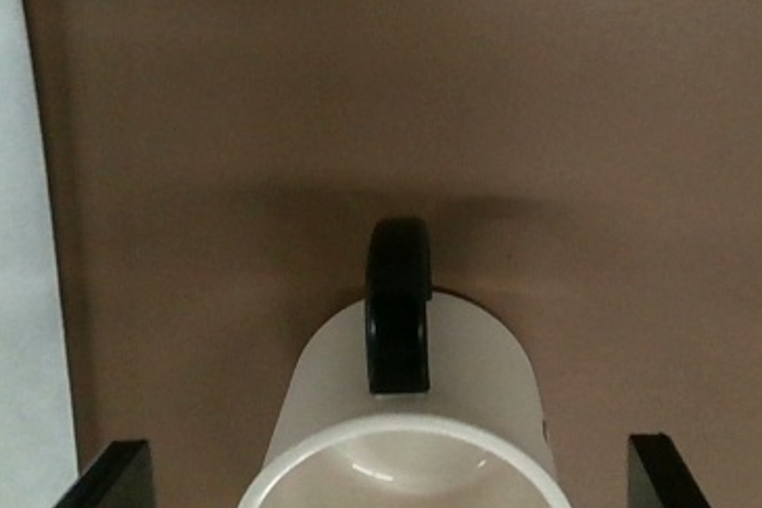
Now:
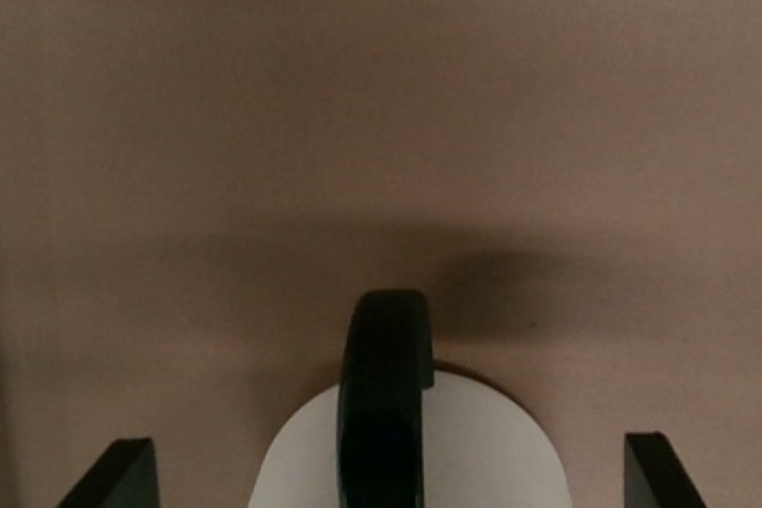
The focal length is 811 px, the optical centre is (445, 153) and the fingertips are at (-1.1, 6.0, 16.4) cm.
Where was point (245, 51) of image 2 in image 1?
[286, 46]
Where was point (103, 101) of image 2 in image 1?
[177, 81]
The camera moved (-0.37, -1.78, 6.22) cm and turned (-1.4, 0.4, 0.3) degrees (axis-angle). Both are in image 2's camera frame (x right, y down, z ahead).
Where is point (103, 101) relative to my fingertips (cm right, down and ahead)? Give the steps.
Same point in image 1: (177, 81)
Lens distortion: small
With the camera's turn undone = (177, 81) rotated by (1.4, -0.4, -0.3) degrees = (170, 62)
Parallax in x = 170 - 103 = 67 px
Pixels from centre = 170 - 445 = -275 px
Depth = (focal length × move right - pixels from centre × move ahead) / parallax = (811 × (-0.37) - (-275) × 6.22) / 67 = (-300.07 - (-1710.5)) / 67 = 1410.43 / 67 = 21.1 cm
Right of the camera = (x - centre x) × depth / focal length = (103 - 445) × 21.1 / 811 = -8.9 cm
Down from the camera = (y - centre y) × depth / focal length = (101 - 153) × 21.1 / 811 = -1.4 cm
From the fingertips = (right, down, depth) - fingertips = (-8.9, -1.4, 21.1) - (-1.1, 6.0, 16.4) = (-7.8, -7.4, 4.7) cm
Is that point where the fingertips would close? no
